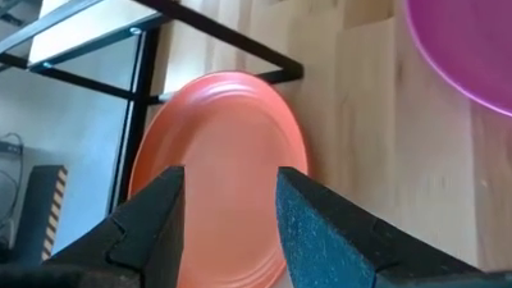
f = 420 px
Estimate the distance from the camera to the orange-red plate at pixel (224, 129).
=> The distance between the lens and the orange-red plate is 37.5 centimeters.
For this frame, decide whether the end effector is aligned with the orange-red plate to within 5 centimeters.
=> No
